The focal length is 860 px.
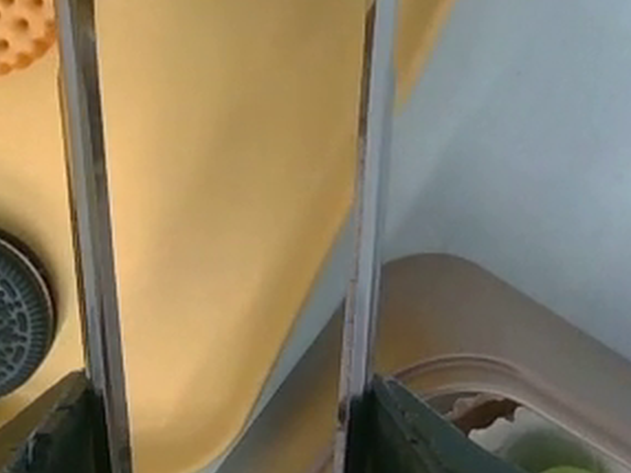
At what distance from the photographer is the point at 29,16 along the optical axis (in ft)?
0.584

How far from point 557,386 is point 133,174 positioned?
0.104 metres

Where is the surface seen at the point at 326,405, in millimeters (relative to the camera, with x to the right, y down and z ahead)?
(2, 38, 193)

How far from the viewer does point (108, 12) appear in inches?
7.37

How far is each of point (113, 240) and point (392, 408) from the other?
0.106 metres

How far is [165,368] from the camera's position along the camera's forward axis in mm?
218

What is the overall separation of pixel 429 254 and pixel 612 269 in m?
0.043

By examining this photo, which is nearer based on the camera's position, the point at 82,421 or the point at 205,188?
the point at 82,421

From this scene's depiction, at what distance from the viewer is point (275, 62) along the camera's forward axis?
0.626ft

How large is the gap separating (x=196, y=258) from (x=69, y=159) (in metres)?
0.038

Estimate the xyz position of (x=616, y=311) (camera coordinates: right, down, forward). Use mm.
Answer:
(72, 18, 214)

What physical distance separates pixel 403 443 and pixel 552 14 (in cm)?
11.7

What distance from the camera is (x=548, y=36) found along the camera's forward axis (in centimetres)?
19.2

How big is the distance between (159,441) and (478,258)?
94 mm

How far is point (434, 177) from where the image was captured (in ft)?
0.666

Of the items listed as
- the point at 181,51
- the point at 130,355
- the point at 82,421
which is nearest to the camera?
the point at 82,421

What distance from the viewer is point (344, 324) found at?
20.6 cm

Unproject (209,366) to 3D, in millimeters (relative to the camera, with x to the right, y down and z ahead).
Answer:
(-27, 33, 217)

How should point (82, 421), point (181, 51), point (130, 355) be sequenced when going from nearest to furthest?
1. point (82, 421)
2. point (181, 51)
3. point (130, 355)

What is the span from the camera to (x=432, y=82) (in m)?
0.195

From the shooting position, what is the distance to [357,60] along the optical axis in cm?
19.0

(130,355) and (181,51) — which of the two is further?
(130,355)
